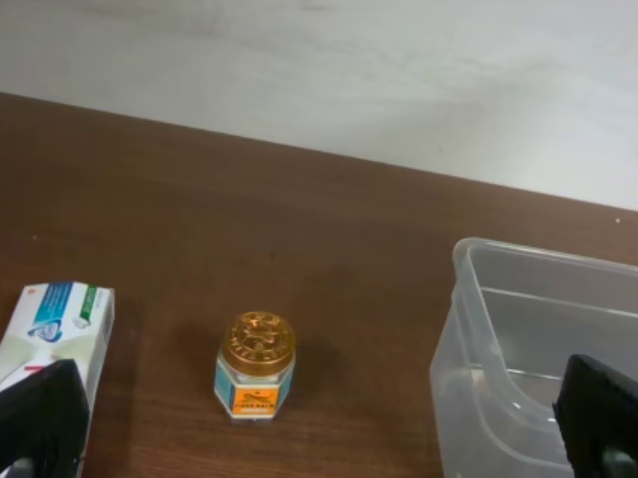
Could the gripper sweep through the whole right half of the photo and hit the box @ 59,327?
No.
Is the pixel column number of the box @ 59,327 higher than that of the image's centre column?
No.
